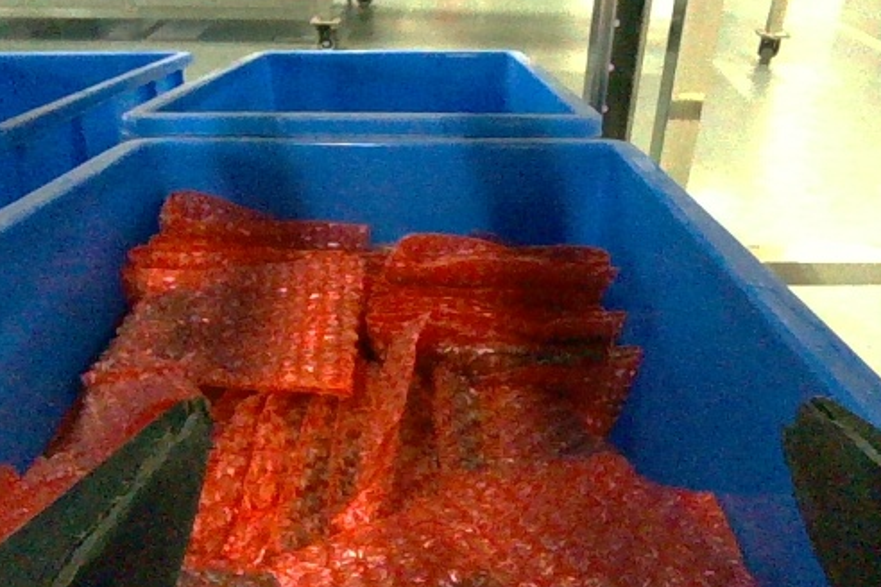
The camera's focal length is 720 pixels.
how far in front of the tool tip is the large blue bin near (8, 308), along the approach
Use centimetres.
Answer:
19 centimetres
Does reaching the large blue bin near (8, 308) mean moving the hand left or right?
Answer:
Left
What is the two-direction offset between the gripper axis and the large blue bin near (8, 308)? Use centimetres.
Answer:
Left by 21 centimetres, then down by 12 centimetres
